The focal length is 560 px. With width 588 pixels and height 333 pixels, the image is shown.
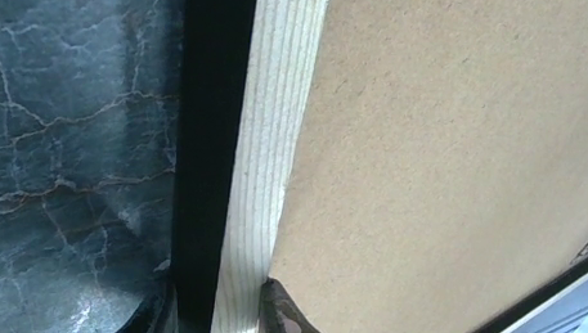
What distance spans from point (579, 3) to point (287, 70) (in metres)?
0.133

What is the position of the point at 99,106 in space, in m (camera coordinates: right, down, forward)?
(-0.036, -0.011, 0.101)

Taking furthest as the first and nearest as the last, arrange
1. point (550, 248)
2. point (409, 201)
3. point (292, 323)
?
point (550, 248) > point (409, 201) > point (292, 323)

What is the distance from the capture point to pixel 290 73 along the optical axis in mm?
114

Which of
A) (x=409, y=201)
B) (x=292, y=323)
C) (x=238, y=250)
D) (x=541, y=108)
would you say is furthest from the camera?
(x=541, y=108)

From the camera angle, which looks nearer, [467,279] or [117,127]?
[117,127]

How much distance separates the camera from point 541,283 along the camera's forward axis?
1.430 ft

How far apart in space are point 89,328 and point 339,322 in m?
0.116

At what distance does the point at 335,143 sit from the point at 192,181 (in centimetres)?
4.5

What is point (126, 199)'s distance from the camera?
4.64 inches

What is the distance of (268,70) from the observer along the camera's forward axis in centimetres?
10.9

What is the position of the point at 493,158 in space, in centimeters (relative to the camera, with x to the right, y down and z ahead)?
(7.7, -0.2, 23.0)

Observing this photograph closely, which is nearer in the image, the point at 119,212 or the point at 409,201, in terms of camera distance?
the point at 119,212

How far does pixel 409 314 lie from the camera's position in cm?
27.6

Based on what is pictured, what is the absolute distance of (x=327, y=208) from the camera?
167 mm

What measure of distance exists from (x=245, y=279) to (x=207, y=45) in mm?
61

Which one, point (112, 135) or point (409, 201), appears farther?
point (409, 201)

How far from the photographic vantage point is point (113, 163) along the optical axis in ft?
0.361

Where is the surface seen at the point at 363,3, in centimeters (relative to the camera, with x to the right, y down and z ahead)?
(1.4, -3.5, 12.7)

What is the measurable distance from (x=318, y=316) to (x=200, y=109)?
4.79 inches

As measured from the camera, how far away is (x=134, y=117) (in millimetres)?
107

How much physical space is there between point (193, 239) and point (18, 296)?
0.041 m

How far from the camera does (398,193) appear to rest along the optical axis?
7.59 inches
